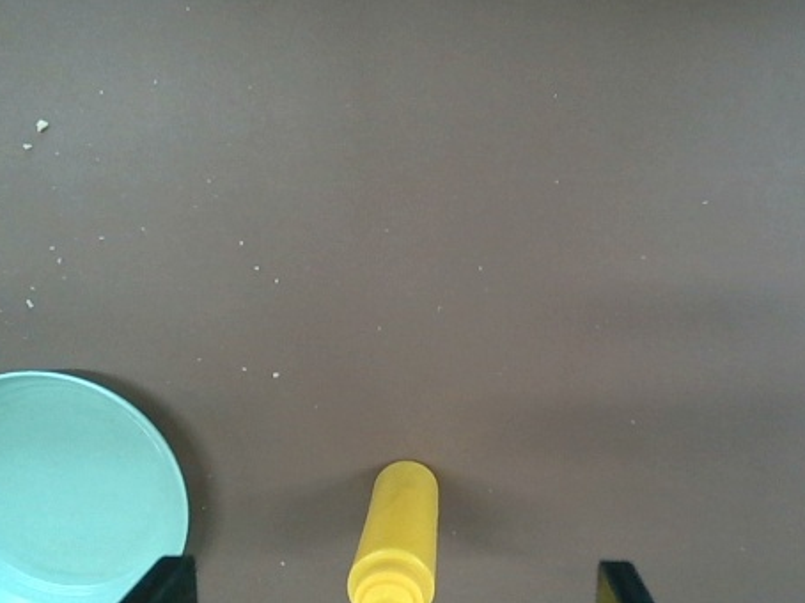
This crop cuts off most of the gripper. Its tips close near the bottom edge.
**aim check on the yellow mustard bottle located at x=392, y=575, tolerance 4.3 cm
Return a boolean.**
False

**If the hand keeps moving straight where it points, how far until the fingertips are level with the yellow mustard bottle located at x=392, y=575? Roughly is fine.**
Approximately 19 cm.

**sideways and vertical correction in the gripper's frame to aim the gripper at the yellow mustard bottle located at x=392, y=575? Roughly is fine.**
2 cm to the left; 10 cm down.

